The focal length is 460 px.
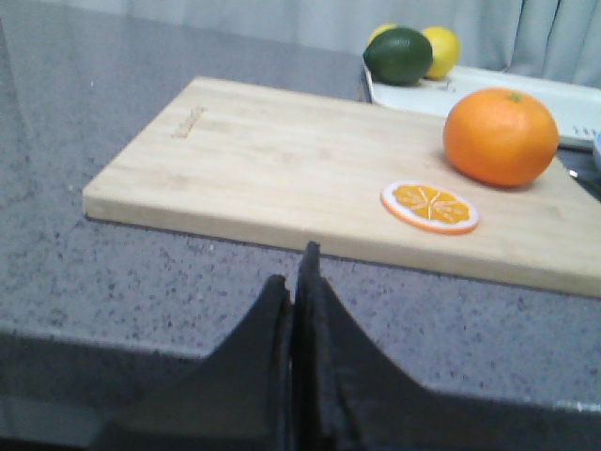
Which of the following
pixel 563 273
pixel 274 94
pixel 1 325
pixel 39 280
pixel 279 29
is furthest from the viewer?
pixel 279 29

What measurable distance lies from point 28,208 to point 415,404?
0.251m

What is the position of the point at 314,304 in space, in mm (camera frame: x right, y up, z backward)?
(3, -22, -101)

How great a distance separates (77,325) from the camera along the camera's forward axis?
0.615 ft

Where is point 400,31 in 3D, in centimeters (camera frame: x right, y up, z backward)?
(12.2, 21.2, -56.8)

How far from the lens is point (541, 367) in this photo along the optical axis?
0.202 m

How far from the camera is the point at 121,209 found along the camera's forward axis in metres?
0.247

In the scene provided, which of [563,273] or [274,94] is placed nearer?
[563,273]

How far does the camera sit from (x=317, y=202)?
271 mm

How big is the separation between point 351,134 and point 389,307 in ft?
0.618

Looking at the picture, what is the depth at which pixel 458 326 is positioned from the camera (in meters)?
0.218

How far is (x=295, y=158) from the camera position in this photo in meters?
0.321

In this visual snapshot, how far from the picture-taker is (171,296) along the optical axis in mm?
209

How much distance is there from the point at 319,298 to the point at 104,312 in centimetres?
12.9

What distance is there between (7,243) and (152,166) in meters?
0.086

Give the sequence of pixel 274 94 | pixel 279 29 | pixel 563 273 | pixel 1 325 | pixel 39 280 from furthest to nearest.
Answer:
pixel 279 29, pixel 274 94, pixel 563 273, pixel 39 280, pixel 1 325

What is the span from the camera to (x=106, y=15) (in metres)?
0.733

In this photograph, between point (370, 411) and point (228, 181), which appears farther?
point (228, 181)

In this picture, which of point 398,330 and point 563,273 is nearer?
point 398,330

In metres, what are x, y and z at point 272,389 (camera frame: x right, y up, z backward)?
(-0.004, -0.029, -0.072)

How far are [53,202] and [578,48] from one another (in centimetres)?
78.1

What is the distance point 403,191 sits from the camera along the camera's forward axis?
0.950 ft

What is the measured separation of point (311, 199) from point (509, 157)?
138 mm
